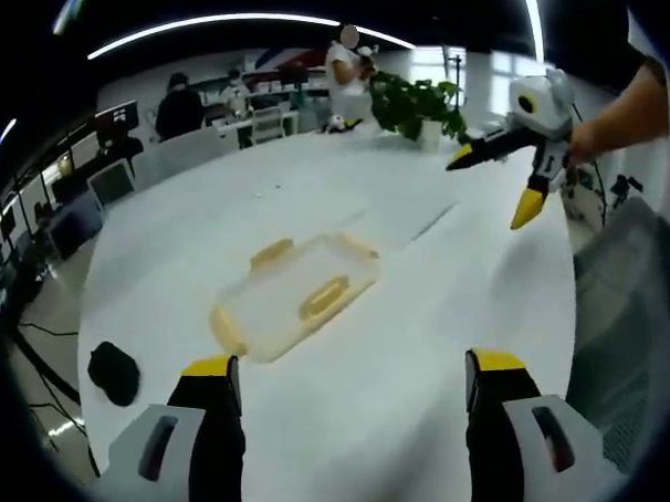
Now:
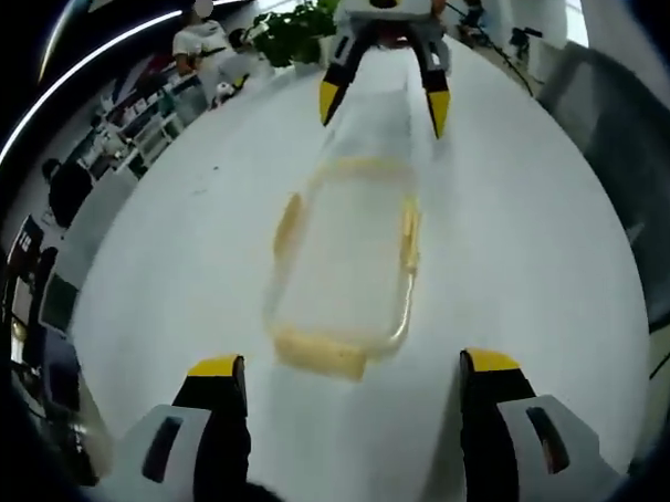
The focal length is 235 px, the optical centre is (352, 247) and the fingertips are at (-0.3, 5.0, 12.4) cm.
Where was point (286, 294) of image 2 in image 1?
[239, 293]
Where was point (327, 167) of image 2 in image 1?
[328, 235]
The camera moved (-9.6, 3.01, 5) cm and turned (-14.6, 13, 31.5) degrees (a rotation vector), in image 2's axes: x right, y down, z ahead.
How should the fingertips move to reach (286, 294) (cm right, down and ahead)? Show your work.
Same point in image 1: (239, 293)
Lens distortion: too large to triangulate
Depth by eye ≈ 18.0 cm
Right of the camera ≈ -5.3 cm
Down from the camera ≈ 3.8 cm
From the fingertips = (right, down, depth) - fingertips = (-5.3, 3.8, 18.0) - (-0.3, 5.0, 12.4) = (-5.0, -1.2, 5.6) cm
Would closing now pinch that exact spot? no
